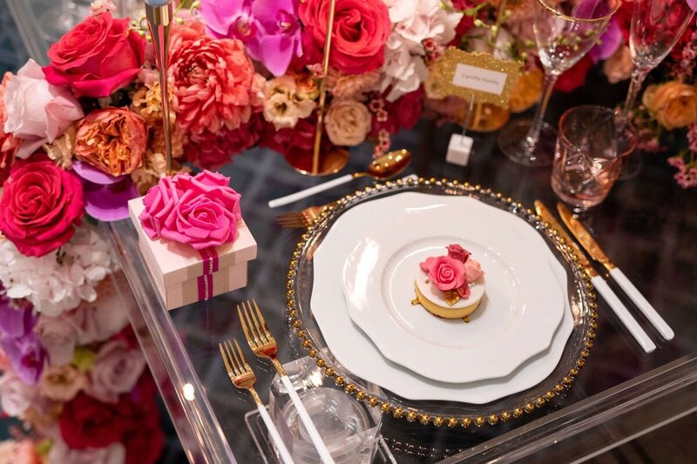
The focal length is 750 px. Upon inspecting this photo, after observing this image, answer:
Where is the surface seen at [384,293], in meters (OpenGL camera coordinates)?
(0.05, -0.08, -1.01)

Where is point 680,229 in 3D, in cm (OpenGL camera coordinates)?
(56, 0, -127)

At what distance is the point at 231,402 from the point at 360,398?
0.17m

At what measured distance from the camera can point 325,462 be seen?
843 mm

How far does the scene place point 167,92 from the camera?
1021 mm

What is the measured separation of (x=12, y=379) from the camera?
1.29 m

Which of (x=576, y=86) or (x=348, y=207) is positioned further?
(x=576, y=86)

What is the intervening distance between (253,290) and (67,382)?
436 millimetres

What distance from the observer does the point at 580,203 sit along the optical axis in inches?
49.0

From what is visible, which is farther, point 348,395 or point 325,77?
point 325,77

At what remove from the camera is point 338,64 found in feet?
3.83

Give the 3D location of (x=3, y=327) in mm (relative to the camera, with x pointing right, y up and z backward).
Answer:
(-598, -166, -1301)

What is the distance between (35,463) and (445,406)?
2.37ft

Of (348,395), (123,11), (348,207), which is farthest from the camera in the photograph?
(123,11)

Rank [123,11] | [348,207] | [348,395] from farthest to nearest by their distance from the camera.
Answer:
[123,11] → [348,207] → [348,395]

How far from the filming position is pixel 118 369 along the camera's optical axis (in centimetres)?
131

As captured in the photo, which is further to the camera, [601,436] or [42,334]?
[42,334]

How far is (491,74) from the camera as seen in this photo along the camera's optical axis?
4.02ft

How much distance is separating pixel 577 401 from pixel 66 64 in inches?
32.7

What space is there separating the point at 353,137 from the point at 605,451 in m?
0.62

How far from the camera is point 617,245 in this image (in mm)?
1208

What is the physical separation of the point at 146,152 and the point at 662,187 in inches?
34.6

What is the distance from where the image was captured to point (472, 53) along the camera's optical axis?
1213 millimetres
